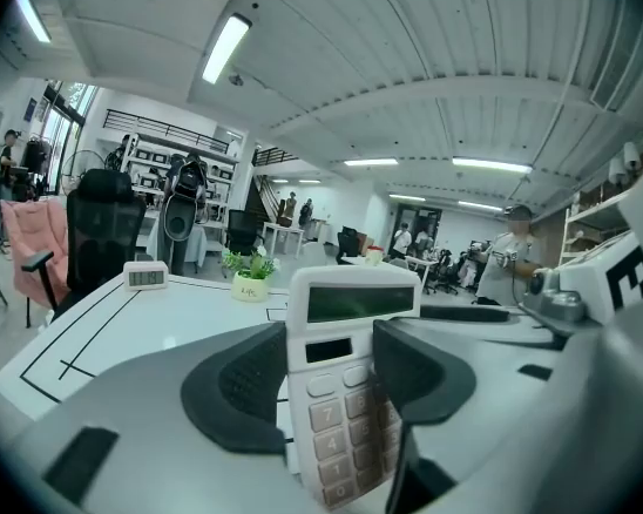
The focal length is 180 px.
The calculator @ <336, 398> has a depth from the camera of 0.3 ft.
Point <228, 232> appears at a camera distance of 7.7 ft.
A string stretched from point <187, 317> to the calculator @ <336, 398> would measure 1.6 ft.
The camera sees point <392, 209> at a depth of 15.9 ft.
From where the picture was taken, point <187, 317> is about 1.3 ft away.
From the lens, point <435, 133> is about 6.8 ft away.
